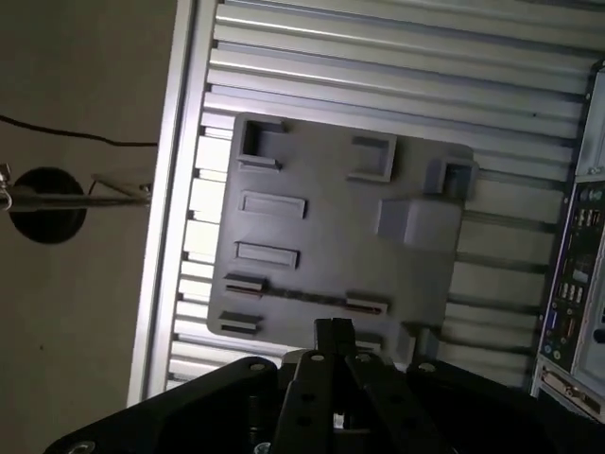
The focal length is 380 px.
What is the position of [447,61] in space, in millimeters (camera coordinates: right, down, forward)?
(130, -151, 332)

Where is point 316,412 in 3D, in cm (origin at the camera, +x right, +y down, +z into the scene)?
(0.3, 4.1, 8.5)

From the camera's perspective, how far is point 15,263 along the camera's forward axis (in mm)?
1170

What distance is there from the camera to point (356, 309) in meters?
0.330

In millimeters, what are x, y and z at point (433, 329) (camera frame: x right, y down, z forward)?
(121, 91, 345)

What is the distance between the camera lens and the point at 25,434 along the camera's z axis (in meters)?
1.224

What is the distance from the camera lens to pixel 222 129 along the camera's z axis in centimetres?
34.6

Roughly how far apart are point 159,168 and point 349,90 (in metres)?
0.190

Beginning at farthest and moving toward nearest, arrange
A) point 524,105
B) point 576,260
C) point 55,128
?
point 55,128
point 524,105
point 576,260

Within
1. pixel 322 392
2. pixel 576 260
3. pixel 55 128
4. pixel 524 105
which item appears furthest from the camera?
pixel 55 128

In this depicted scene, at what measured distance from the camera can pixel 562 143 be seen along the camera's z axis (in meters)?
0.334

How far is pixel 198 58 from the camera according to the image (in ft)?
1.121

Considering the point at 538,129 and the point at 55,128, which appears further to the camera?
the point at 55,128

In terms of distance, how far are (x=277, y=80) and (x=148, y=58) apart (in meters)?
0.959

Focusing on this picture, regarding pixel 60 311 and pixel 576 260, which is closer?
pixel 576 260

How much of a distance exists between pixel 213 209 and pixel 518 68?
304 millimetres

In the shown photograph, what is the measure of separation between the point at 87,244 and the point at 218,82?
1017 mm

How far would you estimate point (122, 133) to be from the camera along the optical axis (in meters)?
1.125

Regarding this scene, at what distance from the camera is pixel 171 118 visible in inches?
13.59

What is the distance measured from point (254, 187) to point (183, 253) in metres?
0.094

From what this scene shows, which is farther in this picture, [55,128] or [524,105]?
[55,128]

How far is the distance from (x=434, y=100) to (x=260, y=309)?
0.812 feet

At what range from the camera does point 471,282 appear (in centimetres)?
34.7
